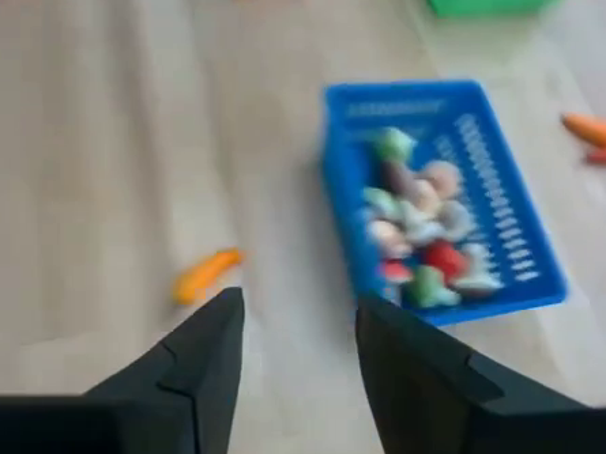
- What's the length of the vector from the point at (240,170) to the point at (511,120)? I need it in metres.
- 0.236 metres
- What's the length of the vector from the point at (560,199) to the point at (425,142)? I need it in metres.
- 0.121 metres
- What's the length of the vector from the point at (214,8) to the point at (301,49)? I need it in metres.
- 0.077 metres
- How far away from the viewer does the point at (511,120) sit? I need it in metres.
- 0.385 metres
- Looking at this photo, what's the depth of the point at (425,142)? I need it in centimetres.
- 34.1 centimetres
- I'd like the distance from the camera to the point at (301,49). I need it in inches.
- 14.0 inches
